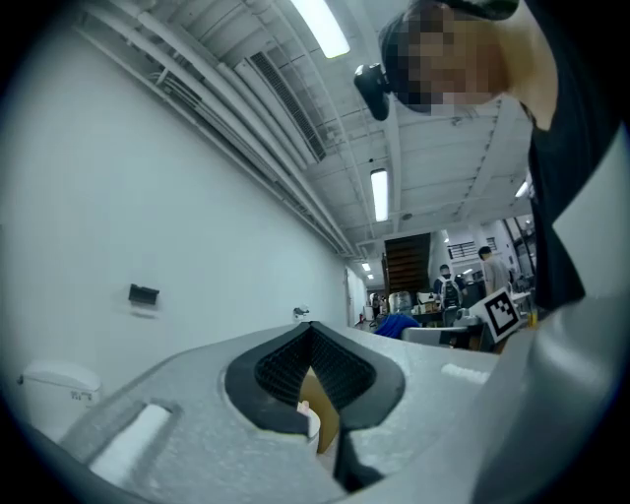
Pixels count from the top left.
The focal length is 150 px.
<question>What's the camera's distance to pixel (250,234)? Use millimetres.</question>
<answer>It's about 1552 millimetres away.</answer>
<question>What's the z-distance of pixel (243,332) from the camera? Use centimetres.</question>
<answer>Its depth is about 122.0 centimetres.</answer>
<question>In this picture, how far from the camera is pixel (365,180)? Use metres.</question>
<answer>It's 2.156 metres away.</answer>
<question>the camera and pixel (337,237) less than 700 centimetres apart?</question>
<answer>yes</answer>
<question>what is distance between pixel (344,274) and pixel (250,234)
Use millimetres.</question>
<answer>Around 3696 millimetres, point to point.</answer>
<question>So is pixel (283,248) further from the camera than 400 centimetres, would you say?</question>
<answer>no</answer>
